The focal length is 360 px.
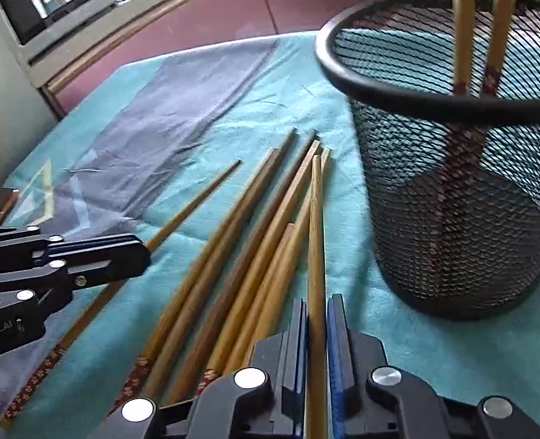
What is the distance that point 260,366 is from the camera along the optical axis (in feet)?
0.290

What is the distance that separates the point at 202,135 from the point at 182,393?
189 mm

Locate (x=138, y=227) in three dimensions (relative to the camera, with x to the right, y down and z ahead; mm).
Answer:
(-85, 5, 222)

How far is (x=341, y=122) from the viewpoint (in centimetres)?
22.3

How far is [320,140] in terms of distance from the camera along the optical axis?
219 millimetres

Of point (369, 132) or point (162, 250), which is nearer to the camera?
point (369, 132)

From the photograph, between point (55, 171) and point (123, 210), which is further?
point (55, 171)

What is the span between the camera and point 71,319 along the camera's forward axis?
0.617 ft

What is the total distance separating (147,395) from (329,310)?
94 mm

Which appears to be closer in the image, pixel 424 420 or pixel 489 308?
pixel 424 420

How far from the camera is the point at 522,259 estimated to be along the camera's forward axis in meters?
0.092

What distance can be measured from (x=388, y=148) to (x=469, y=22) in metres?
0.063

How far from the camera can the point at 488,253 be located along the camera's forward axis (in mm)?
90

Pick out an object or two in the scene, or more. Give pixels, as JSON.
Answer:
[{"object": "black mesh cup", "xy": [475, 91]}]

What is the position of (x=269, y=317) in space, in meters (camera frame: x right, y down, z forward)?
(-0.001, 0.041, 0.147)

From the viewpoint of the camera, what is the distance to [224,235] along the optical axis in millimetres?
187

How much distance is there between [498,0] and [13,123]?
2.088 ft

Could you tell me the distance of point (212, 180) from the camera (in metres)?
0.228
